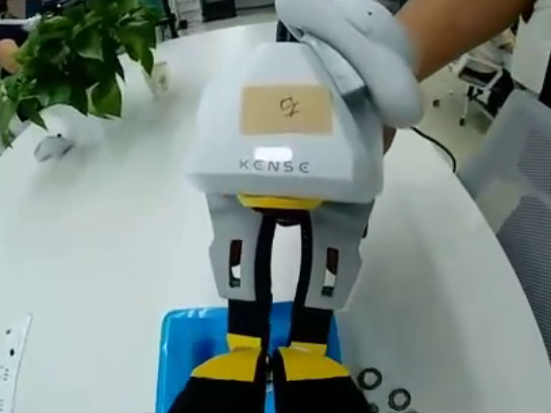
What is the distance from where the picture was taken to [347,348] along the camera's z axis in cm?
20.6

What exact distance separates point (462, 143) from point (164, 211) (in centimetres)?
205.4

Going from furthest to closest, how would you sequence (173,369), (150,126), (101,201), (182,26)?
(182,26) → (150,126) → (101,201) → (173,369)

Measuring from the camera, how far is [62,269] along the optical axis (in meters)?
0.281

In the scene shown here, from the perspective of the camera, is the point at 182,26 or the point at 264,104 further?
the point at 182,26

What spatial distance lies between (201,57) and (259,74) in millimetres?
985

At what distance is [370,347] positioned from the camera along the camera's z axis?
204mm

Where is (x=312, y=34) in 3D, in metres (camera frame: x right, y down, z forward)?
(0.012, -0.055, 0.078)

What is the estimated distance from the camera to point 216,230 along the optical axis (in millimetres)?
150

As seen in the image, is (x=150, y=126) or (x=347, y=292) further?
(x=150, y=126)

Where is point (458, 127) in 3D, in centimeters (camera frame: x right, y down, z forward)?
(143.3, -63.2, 183.9)

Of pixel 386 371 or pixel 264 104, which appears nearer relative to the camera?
pixel 264 104

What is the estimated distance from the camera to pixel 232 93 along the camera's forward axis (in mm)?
78

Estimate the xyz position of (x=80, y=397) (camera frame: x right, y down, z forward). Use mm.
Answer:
(-180, 175, 172)

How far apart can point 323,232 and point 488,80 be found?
7.641ft

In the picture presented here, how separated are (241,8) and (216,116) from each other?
645.0cm

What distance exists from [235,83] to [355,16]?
0.041m

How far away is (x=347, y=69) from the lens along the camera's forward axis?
0.078m

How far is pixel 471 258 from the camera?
25.1cm

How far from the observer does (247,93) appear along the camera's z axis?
0.077 meters

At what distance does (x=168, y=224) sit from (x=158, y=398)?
21.5cm

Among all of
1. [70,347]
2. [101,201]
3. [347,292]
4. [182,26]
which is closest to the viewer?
[347,292]

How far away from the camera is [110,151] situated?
0.469 m
